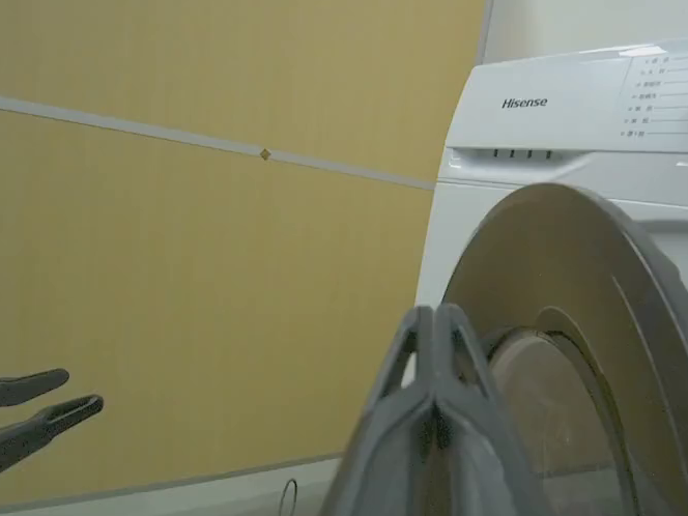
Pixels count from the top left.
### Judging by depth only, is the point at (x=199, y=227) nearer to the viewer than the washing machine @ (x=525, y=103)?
No.

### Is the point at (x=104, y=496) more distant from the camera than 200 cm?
No.

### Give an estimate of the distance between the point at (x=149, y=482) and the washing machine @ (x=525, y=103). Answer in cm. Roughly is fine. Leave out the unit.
103

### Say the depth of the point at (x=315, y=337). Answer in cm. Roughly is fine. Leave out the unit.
120

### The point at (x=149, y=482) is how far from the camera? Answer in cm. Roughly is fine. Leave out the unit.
109

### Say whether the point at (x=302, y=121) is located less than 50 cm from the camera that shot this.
No.

